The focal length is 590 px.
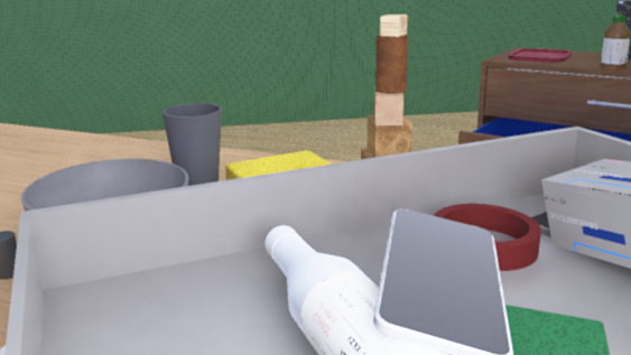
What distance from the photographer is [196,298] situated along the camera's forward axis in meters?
0.49

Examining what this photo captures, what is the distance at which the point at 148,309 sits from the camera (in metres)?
0.48

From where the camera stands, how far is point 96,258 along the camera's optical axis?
515mm

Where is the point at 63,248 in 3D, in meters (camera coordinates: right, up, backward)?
(-0.218, -0.061, -0.500)

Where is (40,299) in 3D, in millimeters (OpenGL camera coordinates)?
(-224, -100, -473)

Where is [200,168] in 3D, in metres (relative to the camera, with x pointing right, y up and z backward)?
(-0.133, 0.010, -0.674)

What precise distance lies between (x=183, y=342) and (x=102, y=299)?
9.8 centimetres

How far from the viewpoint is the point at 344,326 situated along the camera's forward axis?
14.62 inches

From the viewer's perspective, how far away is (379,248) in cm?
58.2

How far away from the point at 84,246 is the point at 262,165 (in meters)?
0.25

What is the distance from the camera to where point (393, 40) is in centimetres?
64.4

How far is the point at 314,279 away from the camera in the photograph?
0.42 meters

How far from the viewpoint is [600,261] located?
22.07 inches

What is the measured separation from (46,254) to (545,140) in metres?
0.53

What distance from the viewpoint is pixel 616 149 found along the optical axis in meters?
0.66
